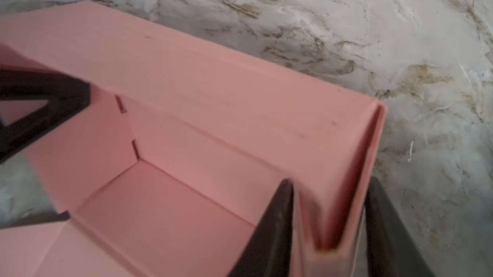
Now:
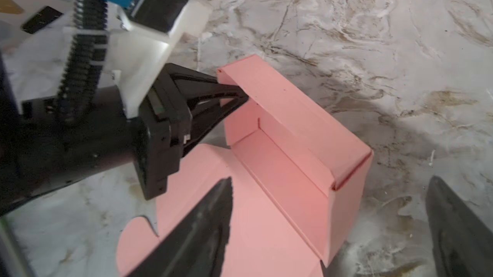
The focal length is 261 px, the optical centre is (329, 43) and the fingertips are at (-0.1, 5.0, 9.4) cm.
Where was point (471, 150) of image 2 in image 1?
[449, 138]
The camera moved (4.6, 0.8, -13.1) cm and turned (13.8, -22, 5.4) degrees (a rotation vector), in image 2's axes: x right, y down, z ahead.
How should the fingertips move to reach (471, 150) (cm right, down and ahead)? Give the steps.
Match in image 1: (449, 138)
Lens distortion: small
With the camera's turn undone = (449, 138) rotated by (-13.8, 22, -5.4) degrees = (663, 248)
Disparity in x = 663 - 471 = 192 px
Pixels from centre = 663 - 329 = 334 px
Depth = (focal length * move right - pixels from centre * move ahead) / disparity = (261 * 4.6 - 334 * (-13.1)) / 192 = (1200.6 - (-4375.4)) / 192 = 5576 / 192 = 29.0 cm
Right of the camera ~ 15.9 cm
Down from the camera ~ 11.2 cm
Offset = (right, down, depth) - fingertips = (15.9, 11.2, 29.0) - (-0.1, 5.0, 9.4) = (16.0, 6.2, 19.6) cm
Between the fingers? no
